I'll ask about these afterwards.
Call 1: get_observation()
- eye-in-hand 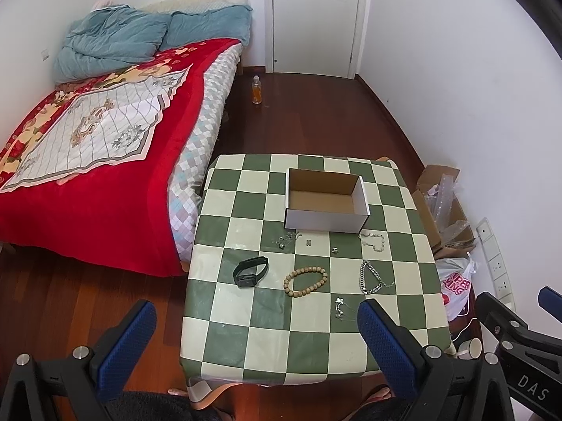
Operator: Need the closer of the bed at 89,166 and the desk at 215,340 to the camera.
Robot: the desk
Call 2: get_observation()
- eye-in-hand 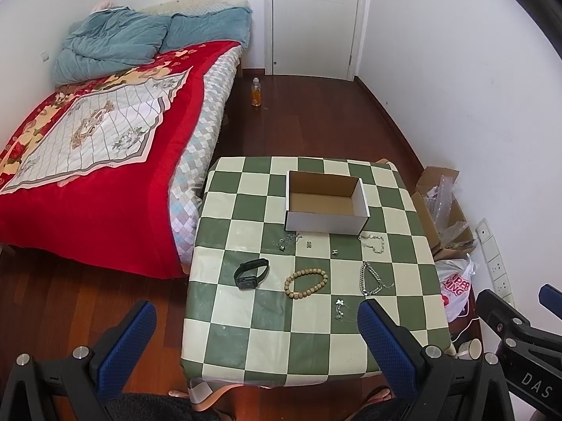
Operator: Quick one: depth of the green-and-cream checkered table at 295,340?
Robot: roughly 406 mm
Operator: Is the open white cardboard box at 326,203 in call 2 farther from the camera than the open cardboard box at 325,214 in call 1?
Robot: yes
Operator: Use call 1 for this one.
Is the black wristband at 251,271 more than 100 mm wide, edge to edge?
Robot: no
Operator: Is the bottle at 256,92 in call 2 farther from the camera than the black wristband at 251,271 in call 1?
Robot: yes
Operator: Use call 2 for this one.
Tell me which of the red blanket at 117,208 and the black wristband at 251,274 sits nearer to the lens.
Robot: the black wristband
